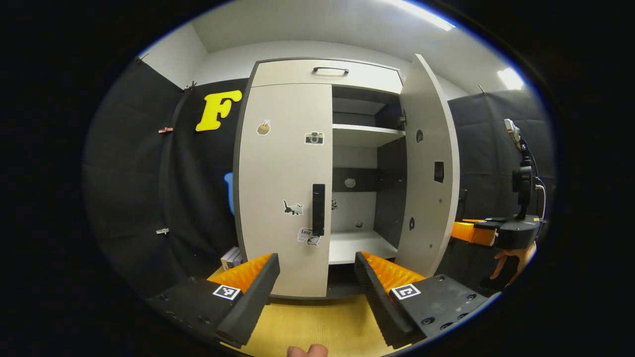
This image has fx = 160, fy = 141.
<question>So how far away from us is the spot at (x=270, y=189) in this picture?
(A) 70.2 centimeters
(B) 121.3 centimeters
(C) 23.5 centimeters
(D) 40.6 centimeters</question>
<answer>D</answer>
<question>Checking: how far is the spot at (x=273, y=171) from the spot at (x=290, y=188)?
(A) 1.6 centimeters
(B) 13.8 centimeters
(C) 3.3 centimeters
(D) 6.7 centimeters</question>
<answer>D</answer>
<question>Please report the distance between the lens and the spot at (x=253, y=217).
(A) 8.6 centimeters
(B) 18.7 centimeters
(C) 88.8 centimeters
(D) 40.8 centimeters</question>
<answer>D</answer>
